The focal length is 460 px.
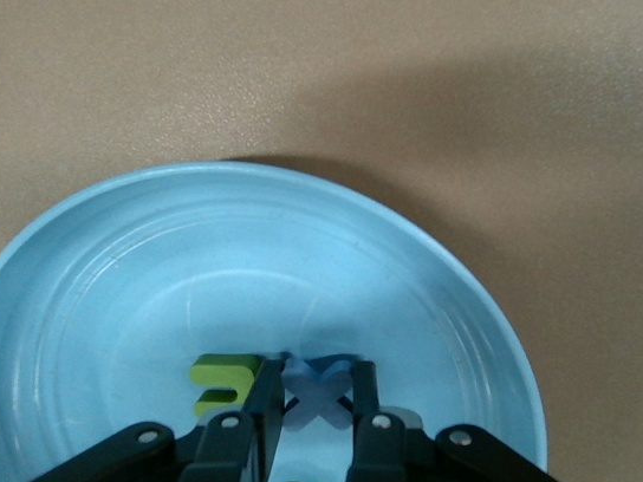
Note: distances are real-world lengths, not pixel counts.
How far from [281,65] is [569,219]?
4.21 inches

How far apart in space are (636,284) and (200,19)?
169 mm

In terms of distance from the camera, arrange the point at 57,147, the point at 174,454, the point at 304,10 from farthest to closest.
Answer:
1. the point at 57,147
2. the point at 304,10
3. the point at 174,454

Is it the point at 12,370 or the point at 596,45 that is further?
the point at 12,370

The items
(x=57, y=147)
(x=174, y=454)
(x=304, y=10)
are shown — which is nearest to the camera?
(x=174, y=454)

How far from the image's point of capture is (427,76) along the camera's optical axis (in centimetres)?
14.2

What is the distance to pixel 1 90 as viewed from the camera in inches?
6.42

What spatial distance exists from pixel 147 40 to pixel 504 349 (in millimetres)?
150

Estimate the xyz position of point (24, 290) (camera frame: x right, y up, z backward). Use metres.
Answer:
(-0.101, -0.017, -0.160)

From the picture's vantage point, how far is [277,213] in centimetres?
15.0

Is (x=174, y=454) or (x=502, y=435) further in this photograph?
(x=502, y=435)

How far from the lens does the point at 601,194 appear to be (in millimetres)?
144

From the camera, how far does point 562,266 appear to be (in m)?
0.151

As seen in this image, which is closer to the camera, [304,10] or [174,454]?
[174,454]

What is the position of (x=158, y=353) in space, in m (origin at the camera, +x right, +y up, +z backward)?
(-0.060, -0.042, -0.174)

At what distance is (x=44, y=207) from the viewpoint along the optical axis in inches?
6.78

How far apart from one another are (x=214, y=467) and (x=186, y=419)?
93 mm

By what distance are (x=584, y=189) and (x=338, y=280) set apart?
3.39 inches

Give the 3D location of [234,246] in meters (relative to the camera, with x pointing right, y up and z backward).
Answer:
(-0.029, -0.002, -0.158)

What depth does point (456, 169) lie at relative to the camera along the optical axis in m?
0.148

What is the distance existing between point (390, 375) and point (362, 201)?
0.071 metres

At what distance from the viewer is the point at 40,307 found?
16.7 cm

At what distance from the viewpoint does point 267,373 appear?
153mm
